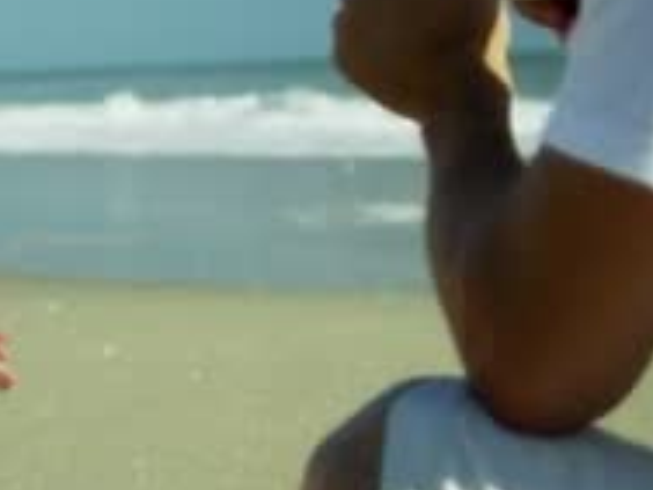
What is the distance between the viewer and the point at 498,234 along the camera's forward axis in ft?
6.31

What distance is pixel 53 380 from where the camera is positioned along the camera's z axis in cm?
691

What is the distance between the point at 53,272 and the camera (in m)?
9.97

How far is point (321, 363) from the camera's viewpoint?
719 cm

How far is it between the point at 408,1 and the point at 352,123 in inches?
811

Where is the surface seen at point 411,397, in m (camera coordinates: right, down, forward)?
(0.09, 0.16, 2.10)

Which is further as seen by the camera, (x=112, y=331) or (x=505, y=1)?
(x=112, y=331)

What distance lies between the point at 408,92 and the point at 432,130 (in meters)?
0.06

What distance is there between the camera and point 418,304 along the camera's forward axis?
340 inches

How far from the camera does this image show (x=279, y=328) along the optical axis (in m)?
7.94

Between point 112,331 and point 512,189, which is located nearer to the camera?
point 512,189

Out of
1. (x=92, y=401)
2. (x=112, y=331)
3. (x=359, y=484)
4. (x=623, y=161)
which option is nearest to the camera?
(x=623, y=161)

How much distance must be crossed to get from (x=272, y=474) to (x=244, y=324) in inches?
95.5

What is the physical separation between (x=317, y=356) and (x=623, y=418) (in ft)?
4.53

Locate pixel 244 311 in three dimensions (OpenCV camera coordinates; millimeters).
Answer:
(-338, 272, 8413)

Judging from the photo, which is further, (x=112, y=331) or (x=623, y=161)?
(x=112, y=331)

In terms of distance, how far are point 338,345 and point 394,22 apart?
17.3 ft

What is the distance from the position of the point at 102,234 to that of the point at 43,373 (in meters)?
4.82

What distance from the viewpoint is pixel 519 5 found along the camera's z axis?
99.4 inches

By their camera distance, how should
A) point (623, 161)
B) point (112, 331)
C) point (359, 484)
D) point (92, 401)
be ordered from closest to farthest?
1. point (623, 161)
2. point (359, 484)
3. point (92, 401)
4. point (112, 331)

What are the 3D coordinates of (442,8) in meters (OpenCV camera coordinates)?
(0.13, -0.26, 2.27)

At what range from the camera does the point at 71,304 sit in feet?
28.5

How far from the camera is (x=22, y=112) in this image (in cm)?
2940
